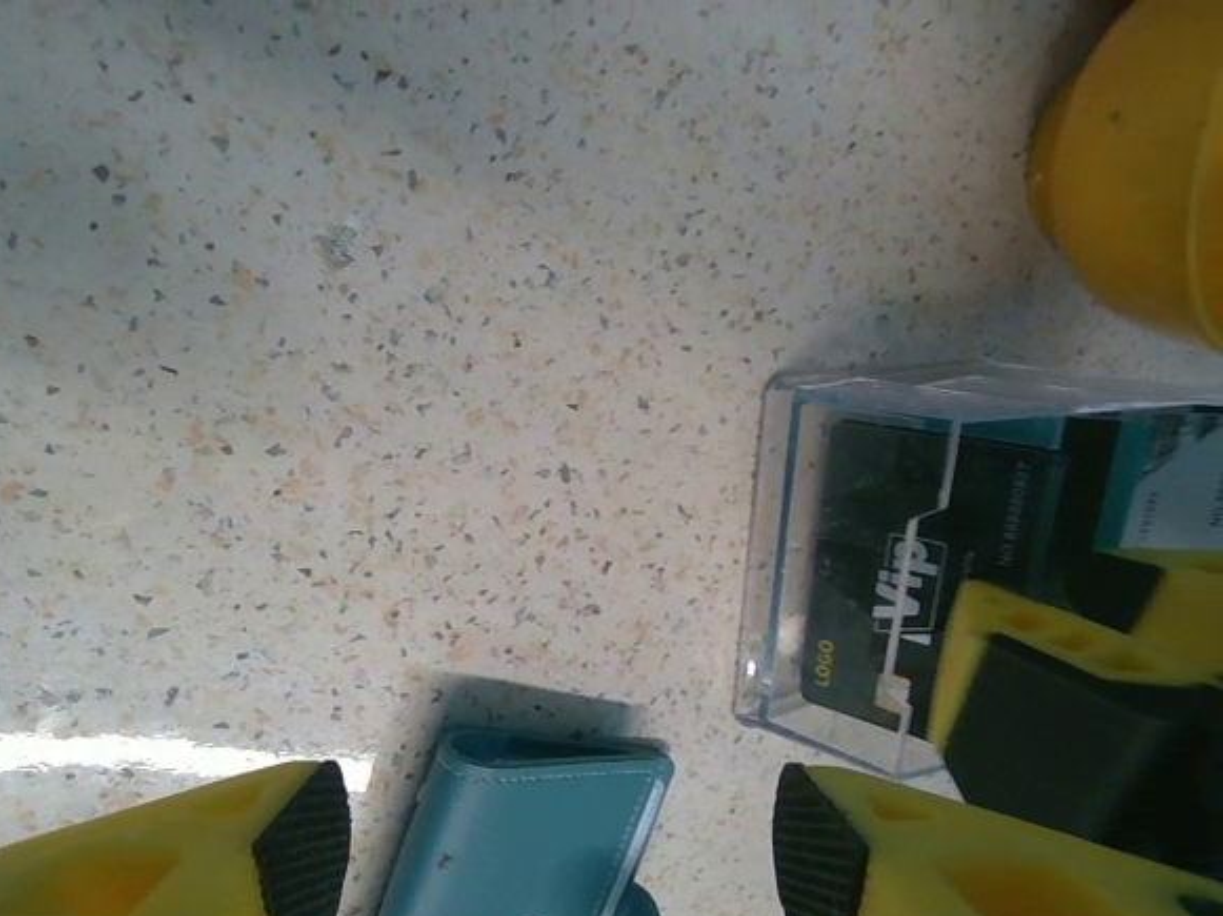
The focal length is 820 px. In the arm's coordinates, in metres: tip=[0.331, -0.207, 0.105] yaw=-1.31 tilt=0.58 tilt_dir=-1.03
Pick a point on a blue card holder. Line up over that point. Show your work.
Blue card holder: pixel (510, 893)
Where the gripper would land: (319, 548)
Offset right in the picture ≈ 0.033 m
Offset up in the picture ≈ -0.093 m
Picture right, in the arm's axes = (cos(yaw), sin(yaw)) = (cos(-1.31), sin(-1.31)) = (0.258, -0.966)
Picture up, in the arm's axes = (-sin(yaw), cos(yaw)) = (0.966, 0.258)
Move = offset right × picture right + offset up × picture up = 0.033 × (0.258, -0.966) + (-0.093) × (0.966, 0.258) = (-0.081, -0.056) m
Target = tip + move = (0.331, -0.207) + (-0.081, -0.056) = (0.250, -0.263) m
Length of the move = √((-0.081)² + (-0.056)²) = 0.098 m
Lined up before moving (within 0.02 m)? 0.098 ≥ 0.02, so no
